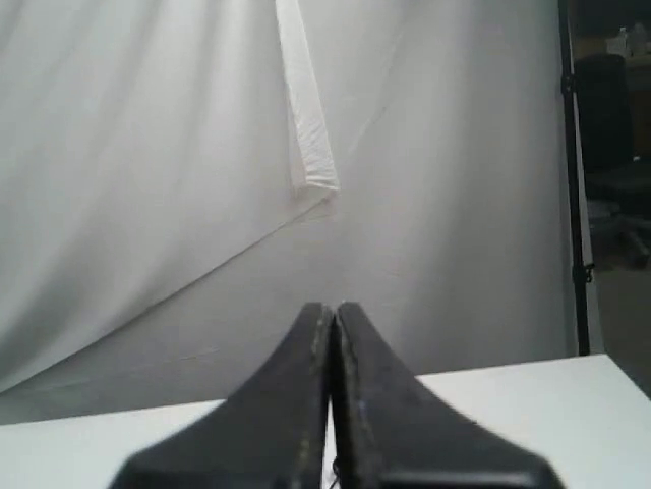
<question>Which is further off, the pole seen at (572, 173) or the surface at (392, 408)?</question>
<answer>The pole seen at (572, 173).</answer>
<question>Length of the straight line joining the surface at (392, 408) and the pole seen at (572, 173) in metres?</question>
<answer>About 1.202 m.</answer>
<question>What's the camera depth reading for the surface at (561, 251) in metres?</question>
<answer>About 1.169 m.</answer>
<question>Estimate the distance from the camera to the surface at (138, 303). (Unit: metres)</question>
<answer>About 1.130 m.</answer>
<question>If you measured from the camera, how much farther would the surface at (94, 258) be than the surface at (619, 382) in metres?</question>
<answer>About 0.477 m.</answer>
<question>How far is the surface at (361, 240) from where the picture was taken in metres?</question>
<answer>About 1.126 m.</answer>
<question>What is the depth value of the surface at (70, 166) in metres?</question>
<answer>About 1.070 m.</answer>
